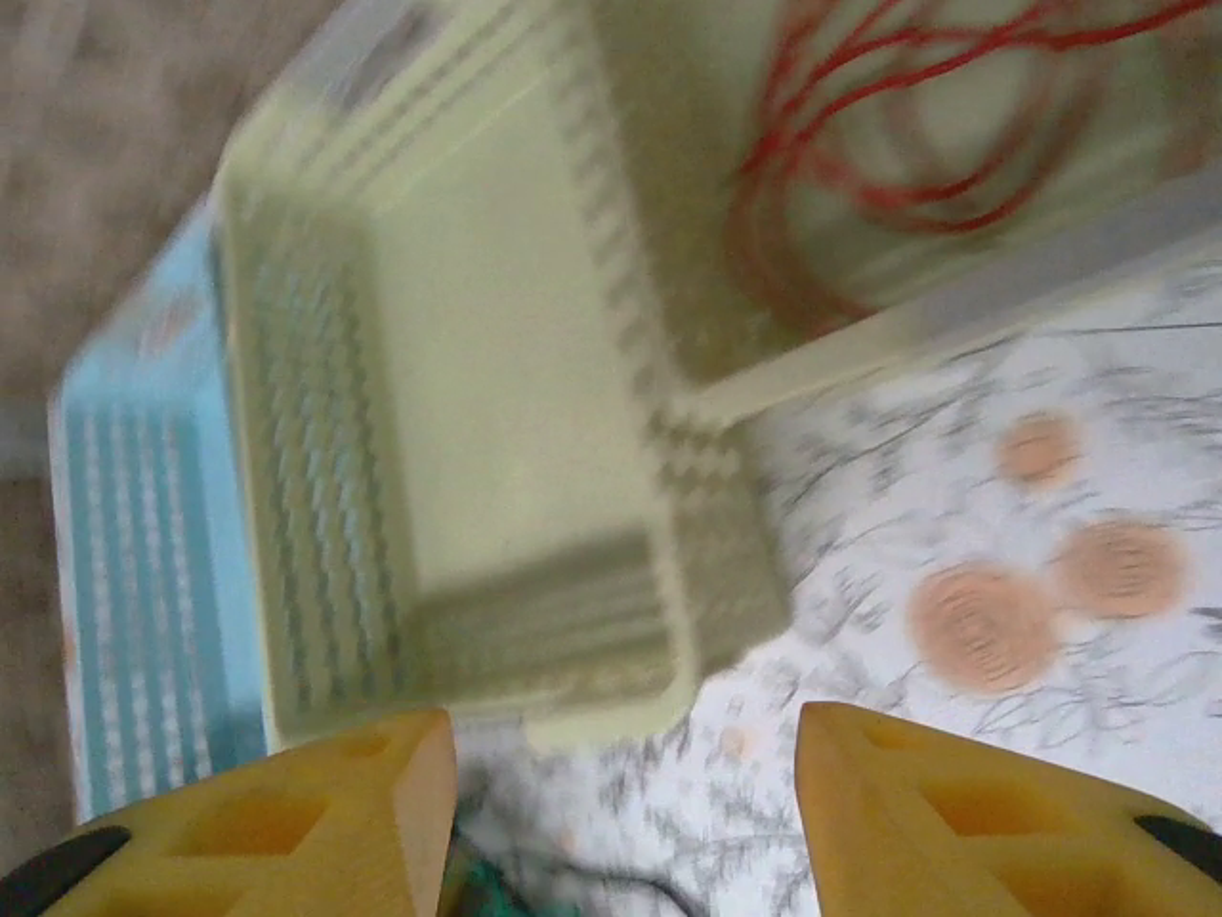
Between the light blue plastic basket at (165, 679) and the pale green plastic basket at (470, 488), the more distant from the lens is the light blue plastic basket.
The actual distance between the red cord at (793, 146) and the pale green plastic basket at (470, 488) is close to 0.204 meters.
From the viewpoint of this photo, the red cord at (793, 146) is 0.260 meters away.
